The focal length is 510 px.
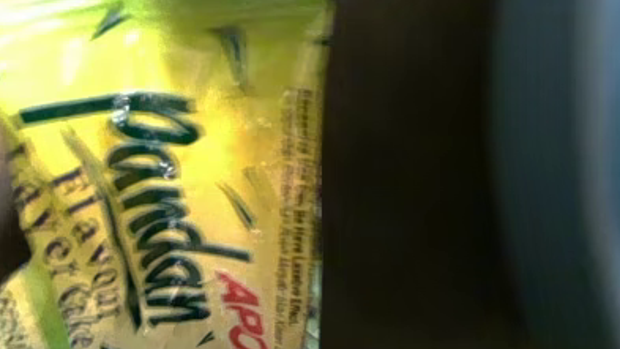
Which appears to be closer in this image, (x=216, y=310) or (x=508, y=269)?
(x=216, y=310)

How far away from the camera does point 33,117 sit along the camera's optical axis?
82mm

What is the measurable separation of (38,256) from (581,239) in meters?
0.10

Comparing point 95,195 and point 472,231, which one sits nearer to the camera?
point 95,195

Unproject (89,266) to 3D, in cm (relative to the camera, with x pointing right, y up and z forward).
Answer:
(-3.7, -1.5, 8.3)

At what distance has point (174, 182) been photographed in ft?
0.28

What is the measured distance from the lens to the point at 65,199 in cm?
8.3

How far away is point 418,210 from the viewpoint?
0.335ft

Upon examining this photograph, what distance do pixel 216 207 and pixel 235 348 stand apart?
0.96 inches

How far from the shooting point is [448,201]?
10.4cm

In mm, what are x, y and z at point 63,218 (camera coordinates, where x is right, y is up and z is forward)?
(-41, -7, 82)

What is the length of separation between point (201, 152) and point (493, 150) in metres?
0.06

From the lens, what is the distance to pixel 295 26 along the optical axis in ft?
0.31

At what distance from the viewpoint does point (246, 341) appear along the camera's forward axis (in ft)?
0.28

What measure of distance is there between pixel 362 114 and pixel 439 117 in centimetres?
1.6

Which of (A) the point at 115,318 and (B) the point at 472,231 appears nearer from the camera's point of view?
(A) the point at 115,318

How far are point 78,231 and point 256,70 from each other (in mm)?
41

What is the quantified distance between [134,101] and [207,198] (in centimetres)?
2.0

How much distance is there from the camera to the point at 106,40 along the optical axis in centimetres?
8.5

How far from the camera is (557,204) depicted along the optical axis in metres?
0.11

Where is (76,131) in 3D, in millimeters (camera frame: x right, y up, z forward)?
(-39, 7, 84)
